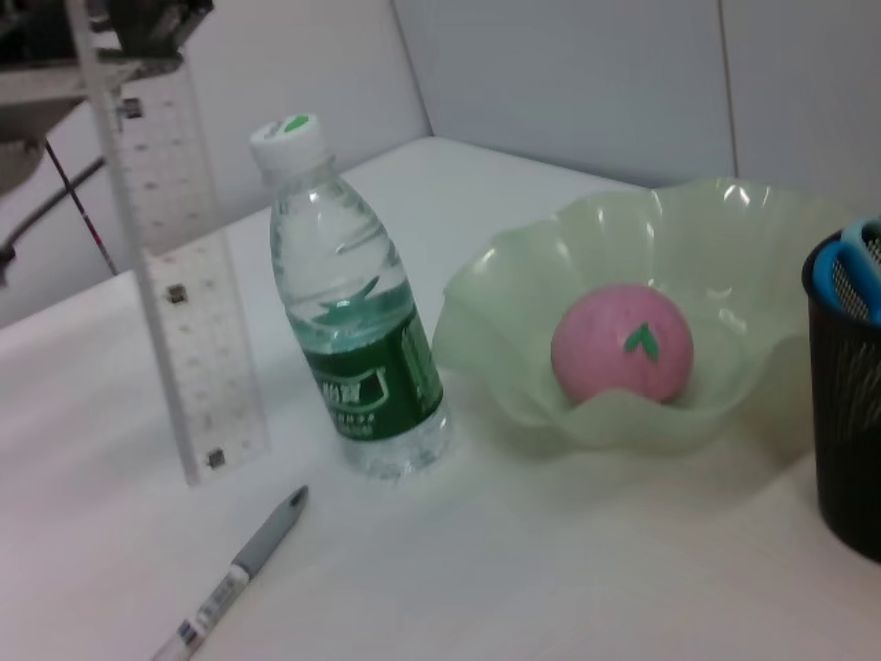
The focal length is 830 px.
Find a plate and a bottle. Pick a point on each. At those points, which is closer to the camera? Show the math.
Plate: pixel (511, 318), depth ≈ 47.5 cm
Bottle: pixel (351, 318), depth ≈ 37.6 cm
Depths: 37.6 < 47.5
Answer: bottle
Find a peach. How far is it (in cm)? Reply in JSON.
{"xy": [624, 342], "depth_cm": 38.6}
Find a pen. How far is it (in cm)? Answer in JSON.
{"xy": [234, 577], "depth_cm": 38.2}
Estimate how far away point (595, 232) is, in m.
0.50
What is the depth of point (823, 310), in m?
0.28
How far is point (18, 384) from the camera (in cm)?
64.3
